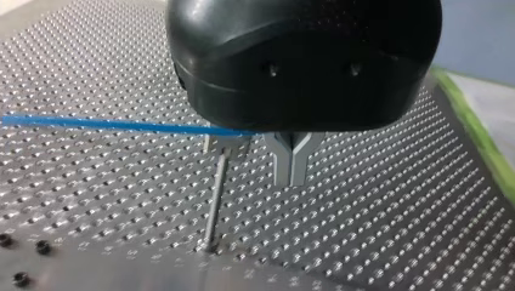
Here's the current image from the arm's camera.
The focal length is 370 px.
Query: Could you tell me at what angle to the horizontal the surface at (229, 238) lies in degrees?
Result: 0°
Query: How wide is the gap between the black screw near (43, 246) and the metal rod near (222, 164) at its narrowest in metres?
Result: 0.121 meters
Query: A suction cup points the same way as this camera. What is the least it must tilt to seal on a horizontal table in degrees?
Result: 55°
